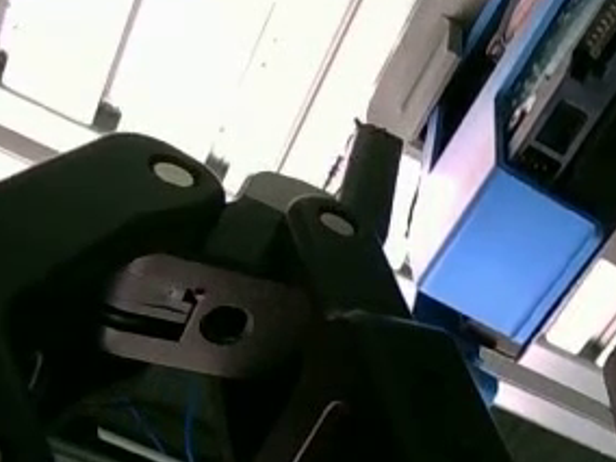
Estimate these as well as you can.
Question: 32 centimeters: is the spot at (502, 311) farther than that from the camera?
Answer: no

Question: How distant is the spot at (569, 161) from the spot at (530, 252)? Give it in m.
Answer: 0.017 meters

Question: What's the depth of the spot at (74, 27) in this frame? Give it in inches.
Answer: Its depth is about 11.8 inches.

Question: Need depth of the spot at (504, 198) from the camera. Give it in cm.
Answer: That's 13.7 centimeters.

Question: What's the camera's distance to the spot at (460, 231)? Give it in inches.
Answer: Approximately 5.6 inches.

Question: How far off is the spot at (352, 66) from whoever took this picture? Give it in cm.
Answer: I'd say 29.1 centimeters.

